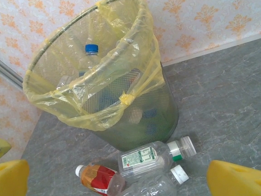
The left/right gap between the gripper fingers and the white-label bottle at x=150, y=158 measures 6.5 cm to the right.
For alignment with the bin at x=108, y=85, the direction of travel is left.
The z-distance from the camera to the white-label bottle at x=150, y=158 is 35.9 cm.
